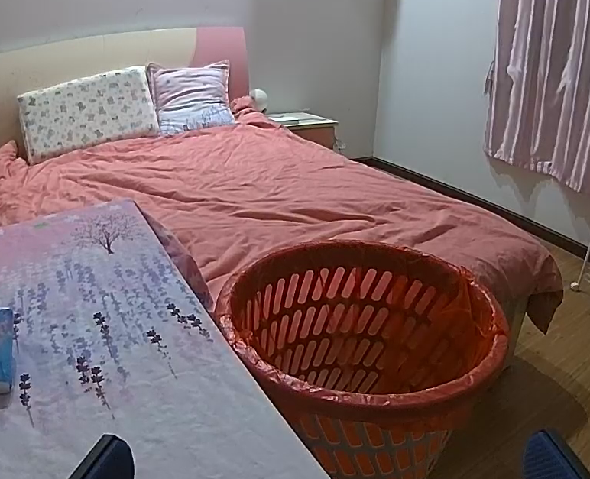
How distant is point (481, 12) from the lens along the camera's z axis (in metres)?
2.412

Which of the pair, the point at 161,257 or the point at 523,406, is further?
the point at 523,406

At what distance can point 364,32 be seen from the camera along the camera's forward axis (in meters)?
2.982

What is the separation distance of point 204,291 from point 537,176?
2.231m

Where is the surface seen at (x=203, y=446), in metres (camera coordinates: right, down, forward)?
(-0.057, 0.122, 0.261)

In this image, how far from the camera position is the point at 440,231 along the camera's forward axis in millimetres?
1179

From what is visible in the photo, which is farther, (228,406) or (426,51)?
(426,51)

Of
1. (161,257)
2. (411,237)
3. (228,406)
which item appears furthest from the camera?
(411,237)

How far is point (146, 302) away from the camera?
0.408 m

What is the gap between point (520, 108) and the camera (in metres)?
2.270

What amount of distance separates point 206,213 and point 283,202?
229mm

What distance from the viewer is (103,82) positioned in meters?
2.064

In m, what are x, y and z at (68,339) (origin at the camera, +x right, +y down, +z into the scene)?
(-0.188, 0.077, 0.353)

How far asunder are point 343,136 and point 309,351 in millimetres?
2799

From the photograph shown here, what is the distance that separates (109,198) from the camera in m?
1.449

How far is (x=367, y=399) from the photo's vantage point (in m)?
0.314

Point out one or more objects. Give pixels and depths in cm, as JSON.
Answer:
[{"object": "orange basket", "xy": [371, 341], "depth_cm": 57.1}, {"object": "bed", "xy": [294, 195], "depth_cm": 146.2}]

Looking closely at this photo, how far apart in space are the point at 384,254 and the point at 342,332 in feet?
0.374
